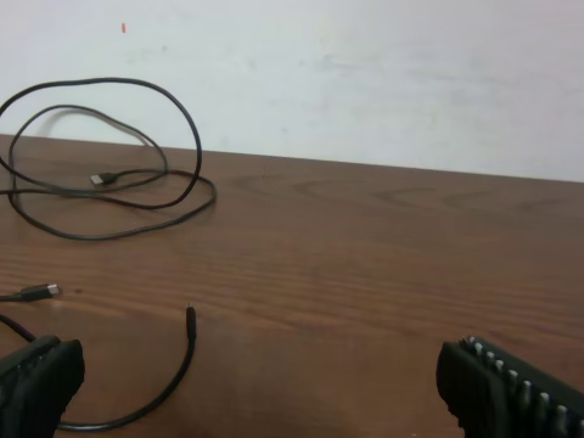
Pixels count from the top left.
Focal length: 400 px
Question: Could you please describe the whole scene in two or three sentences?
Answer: A brown wood-grain surface stands against a plain white wall that has a small reddish mark on it. Dark cables lie on the left side, one of them looped, and the rest of the surface is mostly clear. Black gripper parts show at the lower left and lower right edges.

Question: I'd like the distance from the camera to the point at (x=531, y=313). Use cm. A rough figure will do. Just the number.
Answer: 37

Question: how far the white wall at (x=359, y=73) from the point at (x=147, y=59)
Use cm. A rough figure will do. Just the number.
Answer: 30

Question: Seen from the camera, which is farther off, the point at (x=167, y=212) or the white wall at (x=359, y=73)?
Answer: white wall at (x=359, y=73)

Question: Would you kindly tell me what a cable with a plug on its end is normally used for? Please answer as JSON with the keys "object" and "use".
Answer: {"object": "cable", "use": "connecting devices to carry power or data"}

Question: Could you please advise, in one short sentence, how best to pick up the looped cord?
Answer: Grip it gently and lift slowly so that it doesn't kink or tangle.

